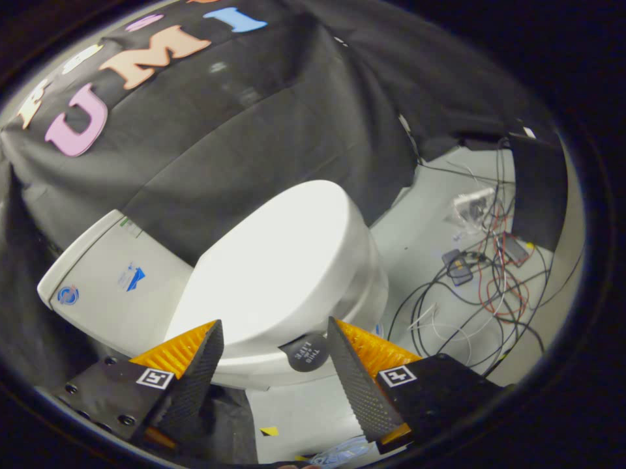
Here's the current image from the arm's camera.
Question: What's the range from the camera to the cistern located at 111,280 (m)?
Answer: 0.29

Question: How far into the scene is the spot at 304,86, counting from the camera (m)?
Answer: 0.61

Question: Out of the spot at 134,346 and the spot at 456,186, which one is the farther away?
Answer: spot at 456,186

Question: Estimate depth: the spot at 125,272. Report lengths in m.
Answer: 0.34

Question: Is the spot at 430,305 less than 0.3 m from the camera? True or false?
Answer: false

